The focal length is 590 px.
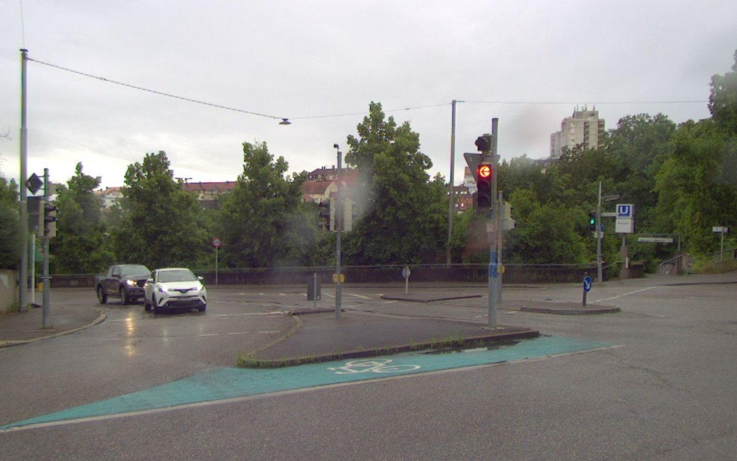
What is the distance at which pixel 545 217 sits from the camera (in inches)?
1215

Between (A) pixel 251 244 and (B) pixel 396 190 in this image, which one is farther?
(A) pixel 251 244

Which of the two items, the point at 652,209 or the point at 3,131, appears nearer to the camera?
the point at 3,131

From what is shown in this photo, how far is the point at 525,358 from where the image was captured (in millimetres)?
8828

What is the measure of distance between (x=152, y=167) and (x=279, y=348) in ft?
126

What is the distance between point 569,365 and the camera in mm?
8253

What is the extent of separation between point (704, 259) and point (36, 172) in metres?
29.5

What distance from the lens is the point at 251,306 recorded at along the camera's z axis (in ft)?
62.9

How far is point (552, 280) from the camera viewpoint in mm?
27181

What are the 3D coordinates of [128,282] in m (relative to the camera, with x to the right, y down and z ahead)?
(-10.82, 2.22, 25.60)

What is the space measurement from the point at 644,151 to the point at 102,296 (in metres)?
73.5

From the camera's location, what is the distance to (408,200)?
3373cm

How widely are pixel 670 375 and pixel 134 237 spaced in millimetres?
40882

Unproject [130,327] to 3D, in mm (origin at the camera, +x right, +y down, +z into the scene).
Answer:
(-5713, 2243, 13598)

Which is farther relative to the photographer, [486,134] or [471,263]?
[471,263]

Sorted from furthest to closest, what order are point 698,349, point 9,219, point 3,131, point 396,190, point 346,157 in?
point 346,157 > point 396,190 > point 9,219 > point 3,131 > point 698,349

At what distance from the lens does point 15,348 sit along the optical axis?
1012 cm

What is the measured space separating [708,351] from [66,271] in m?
48.0

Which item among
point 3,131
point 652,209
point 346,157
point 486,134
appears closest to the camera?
point 486,134

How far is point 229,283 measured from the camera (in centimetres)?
3622

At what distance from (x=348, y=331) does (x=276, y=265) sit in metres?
27.4

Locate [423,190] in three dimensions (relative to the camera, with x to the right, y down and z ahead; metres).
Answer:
(2.99, -2.13, 34.13)

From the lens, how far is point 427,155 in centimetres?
3521
